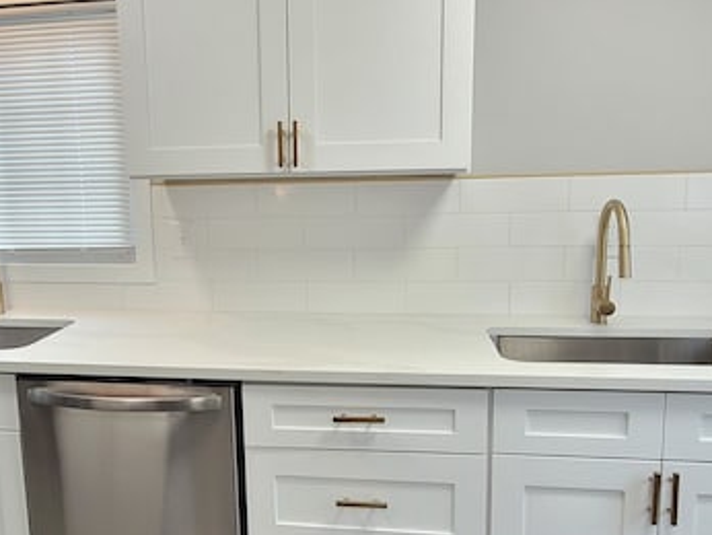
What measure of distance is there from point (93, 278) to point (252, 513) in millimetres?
1067

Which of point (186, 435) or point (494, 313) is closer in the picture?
point (186, 435)

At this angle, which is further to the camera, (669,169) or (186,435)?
(669,169)

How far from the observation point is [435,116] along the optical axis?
183 centimetres

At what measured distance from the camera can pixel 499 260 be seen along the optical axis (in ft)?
7.33

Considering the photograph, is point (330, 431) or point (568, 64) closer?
point (330, 431)

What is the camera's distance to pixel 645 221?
7.25 feet

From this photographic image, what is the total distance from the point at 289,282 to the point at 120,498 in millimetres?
887

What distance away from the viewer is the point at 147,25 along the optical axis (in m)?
1.79

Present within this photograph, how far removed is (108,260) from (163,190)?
373 millimetres

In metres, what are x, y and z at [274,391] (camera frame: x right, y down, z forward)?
(-0.22, 0.32, 1.69)

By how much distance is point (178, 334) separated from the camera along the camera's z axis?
6.47 feet

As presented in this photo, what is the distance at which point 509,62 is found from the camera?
7.09 feet

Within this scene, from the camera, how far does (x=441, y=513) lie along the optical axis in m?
1.74

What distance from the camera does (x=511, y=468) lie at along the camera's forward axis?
1.71 m

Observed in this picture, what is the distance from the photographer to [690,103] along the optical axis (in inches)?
85.2

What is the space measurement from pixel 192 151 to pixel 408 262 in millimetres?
814

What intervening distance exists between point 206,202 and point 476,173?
0.91 m

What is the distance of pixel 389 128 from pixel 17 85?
1.41 metres

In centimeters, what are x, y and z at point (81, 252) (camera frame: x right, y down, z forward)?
(-104, -6, 235)

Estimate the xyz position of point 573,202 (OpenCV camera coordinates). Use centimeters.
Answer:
(67, -21, 221)
